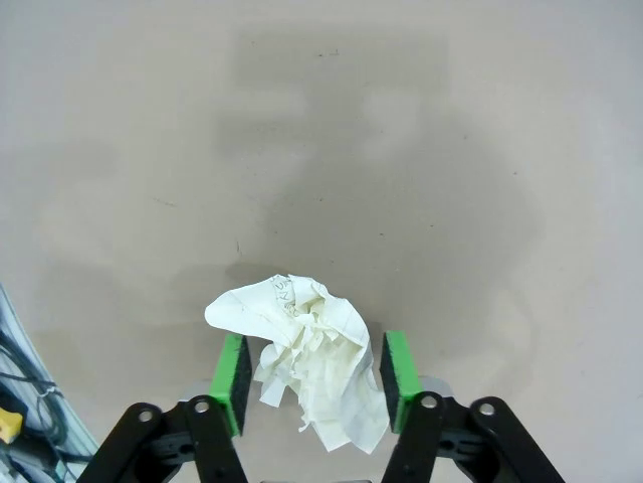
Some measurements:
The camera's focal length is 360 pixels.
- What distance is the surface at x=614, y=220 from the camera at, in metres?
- About 0.133m from the camera.
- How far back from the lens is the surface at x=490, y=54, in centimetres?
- It's roughly 11.4cm from the lens.
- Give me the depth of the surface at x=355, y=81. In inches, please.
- 4.7in from the camera.
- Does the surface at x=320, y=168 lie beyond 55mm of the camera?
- yes
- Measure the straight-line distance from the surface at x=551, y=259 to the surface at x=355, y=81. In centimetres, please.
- Somewhere around 11.2cm.
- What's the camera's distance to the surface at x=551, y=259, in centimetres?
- About 14.0cm.
